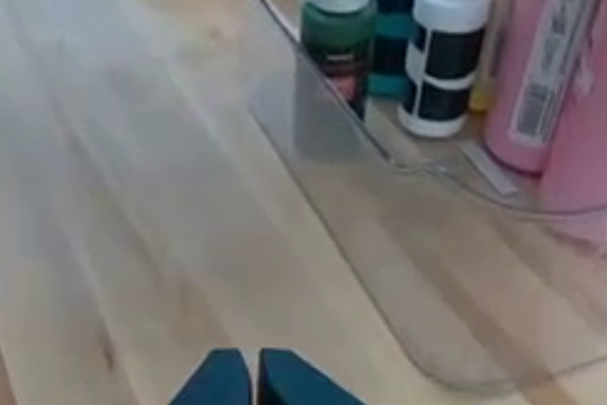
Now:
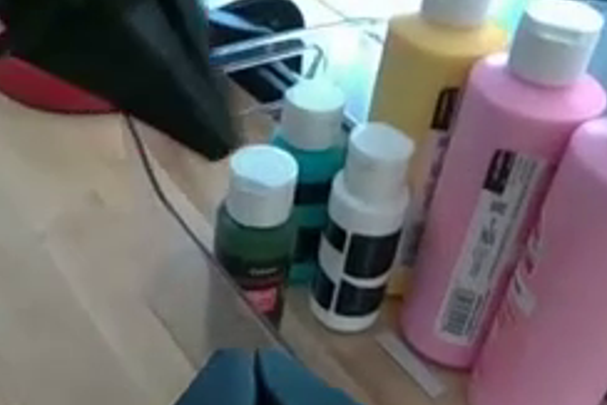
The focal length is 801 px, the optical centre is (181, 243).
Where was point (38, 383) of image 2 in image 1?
[149, 173]
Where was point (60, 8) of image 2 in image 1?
moved
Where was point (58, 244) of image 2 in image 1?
[172, 69]
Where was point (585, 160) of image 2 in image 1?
out of view
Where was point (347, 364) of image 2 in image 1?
[429, 165]
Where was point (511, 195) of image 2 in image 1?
out of view
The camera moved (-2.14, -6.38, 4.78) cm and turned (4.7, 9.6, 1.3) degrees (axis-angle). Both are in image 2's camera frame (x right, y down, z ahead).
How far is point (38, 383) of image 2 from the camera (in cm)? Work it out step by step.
Match in image 1: (149, 173)
Lens distortion: small
Without the rotation = (149, 173) rotated by (-4.7, -9.6, -1.3) degrees = (12, 241)
Parallax in y = 241 - 383 = -142 px
Pixels from centre = 241 - 243 = -2 px
Depth = (focal length * move down - pixels from centre * move ahead) / parallax = (801 * (-6.38) - (-2) * 4.78) / (-142) = (-5110.38 - (-9.56)) / (-142) = -5100.82 / (-142) = 35.9 cm
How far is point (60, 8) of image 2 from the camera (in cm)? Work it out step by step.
Match in image 1: it moved, so can't triangulate
Estimated depth ~ 22.6 cm
